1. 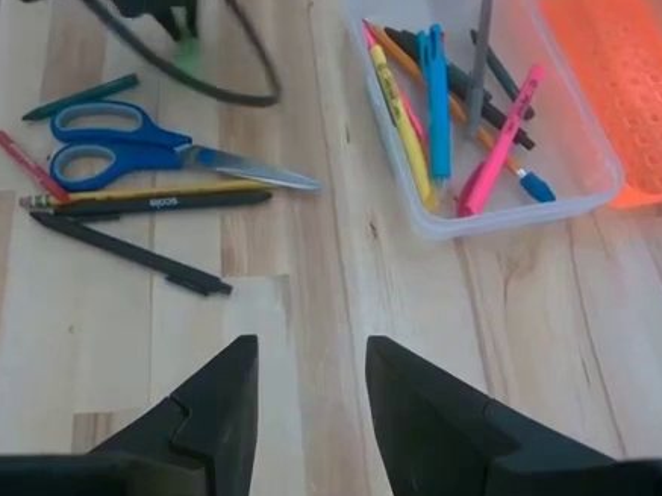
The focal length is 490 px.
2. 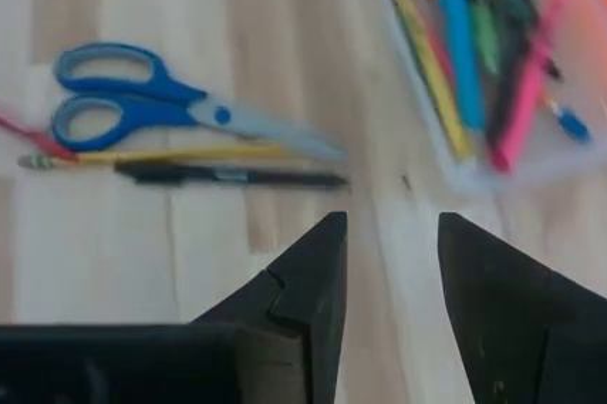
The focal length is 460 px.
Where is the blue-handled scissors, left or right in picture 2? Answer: Left.
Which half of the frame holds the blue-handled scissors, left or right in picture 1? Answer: Left.
